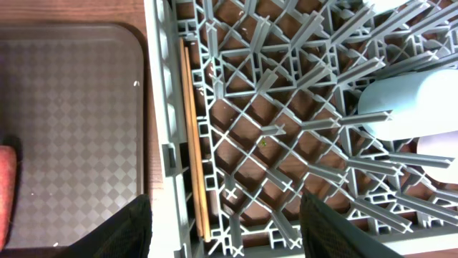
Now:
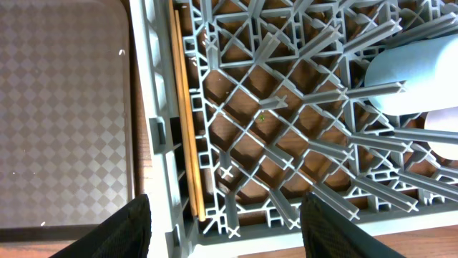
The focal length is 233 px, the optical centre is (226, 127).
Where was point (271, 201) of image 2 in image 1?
[273, 222]
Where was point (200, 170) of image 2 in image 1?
[206, 192]
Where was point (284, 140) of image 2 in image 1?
[286, 164]
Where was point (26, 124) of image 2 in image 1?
[47, 148]
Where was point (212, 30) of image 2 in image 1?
[217, 64]
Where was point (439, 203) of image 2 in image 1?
[437, 227]
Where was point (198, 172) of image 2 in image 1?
[204, 194]
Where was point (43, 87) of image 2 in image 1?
[64, 114]
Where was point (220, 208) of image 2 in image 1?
[224, 230]
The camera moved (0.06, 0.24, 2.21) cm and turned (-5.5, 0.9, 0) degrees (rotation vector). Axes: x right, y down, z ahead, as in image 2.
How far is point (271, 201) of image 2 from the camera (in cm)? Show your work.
Same point in image 1: (273, 222)
Lens distortion: small
Corrected for the turn = (273, 222) rotated by (5.5, -0.9, 0) degrees = (268, 197)
Disparity in y = 197 − 201 = -4 px, too small to triangulate
Estimated depth ≈ 26.6 cm
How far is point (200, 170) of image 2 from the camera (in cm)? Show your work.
Same point in image 1: (206, 192)
Lens distortion: small
Corrected for the turn = (206, 192) rotated by (5.5, -0.9, 0) degrees = (203, 169)
Disparity in x = 203 − 200 = 3 px, too small to triangulate
Estimated depth ≈ 28.1 cm
